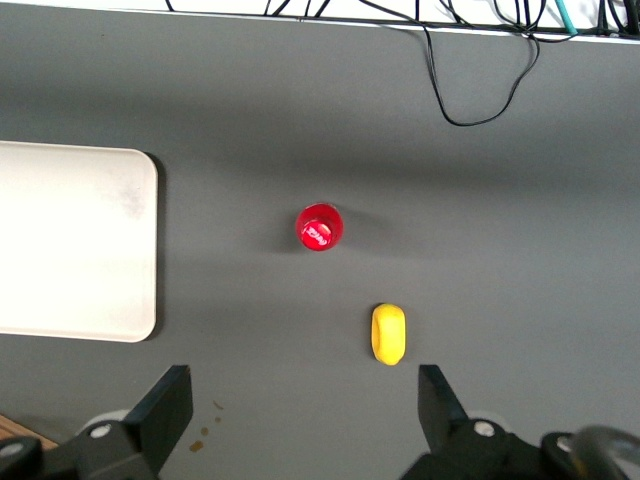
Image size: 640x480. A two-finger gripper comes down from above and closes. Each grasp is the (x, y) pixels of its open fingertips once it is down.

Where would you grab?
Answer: [[365, 331], [409, 330]]

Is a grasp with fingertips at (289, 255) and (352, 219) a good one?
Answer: Yes

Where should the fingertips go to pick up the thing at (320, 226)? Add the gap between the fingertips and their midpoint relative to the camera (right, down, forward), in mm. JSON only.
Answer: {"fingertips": [[292, 215], [344, 233]], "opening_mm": 53, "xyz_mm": [-6, -15, 370]}

